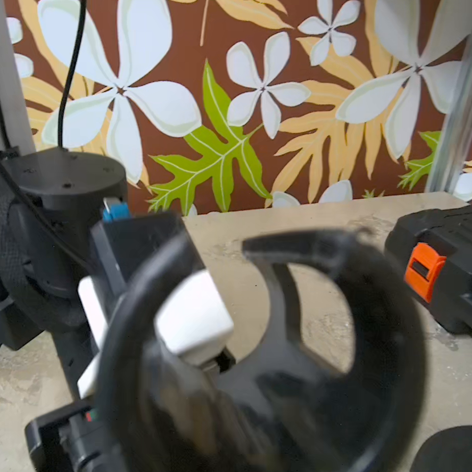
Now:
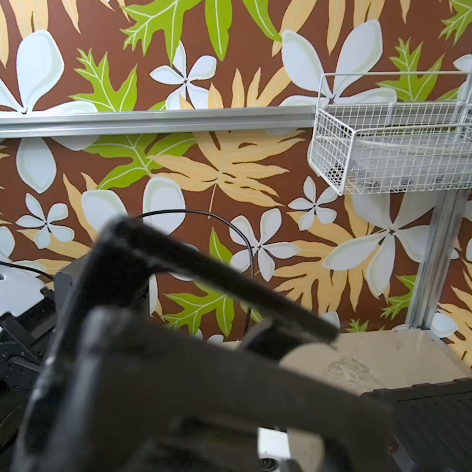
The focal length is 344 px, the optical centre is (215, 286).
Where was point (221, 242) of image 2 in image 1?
[217, 82]
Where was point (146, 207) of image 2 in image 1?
[121, 27]
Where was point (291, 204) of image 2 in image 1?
[302, 26]
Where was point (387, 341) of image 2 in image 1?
[410, 202]
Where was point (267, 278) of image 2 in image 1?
[271, 134]
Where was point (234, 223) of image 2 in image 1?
[233, 53]
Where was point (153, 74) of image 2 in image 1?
out of view
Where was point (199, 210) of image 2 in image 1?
[189, 32]
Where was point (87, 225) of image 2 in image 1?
[48, 54]
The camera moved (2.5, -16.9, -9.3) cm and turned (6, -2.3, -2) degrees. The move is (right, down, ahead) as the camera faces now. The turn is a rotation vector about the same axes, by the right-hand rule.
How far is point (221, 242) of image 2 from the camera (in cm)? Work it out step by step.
In image 1: (217, 82)
Lens distortion: small, but non-square pixels can throw off triangulation
Depth by eye ≈ 68.0 cm
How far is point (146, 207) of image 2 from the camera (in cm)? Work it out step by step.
In image 1: (121, 27)
Lens distortion: small, but non-square pixels can throw off triangulation
Depth by eye ≈ 63.7 cm
